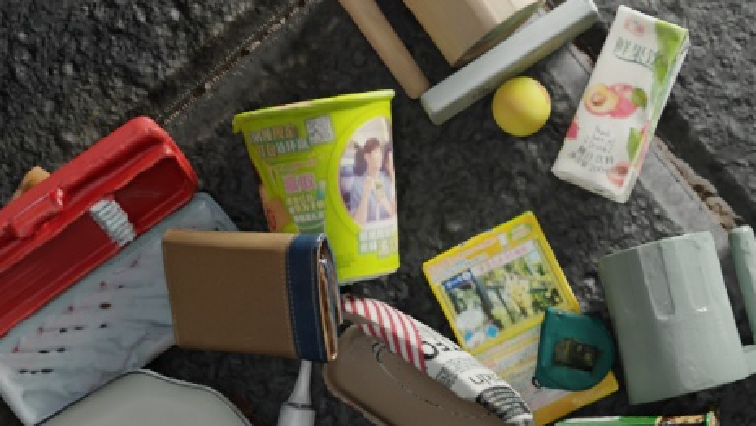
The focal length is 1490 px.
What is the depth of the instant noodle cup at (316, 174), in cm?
101.7
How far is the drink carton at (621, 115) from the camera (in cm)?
102.6
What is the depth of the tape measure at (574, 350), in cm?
101.4
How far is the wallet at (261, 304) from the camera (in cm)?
99.0
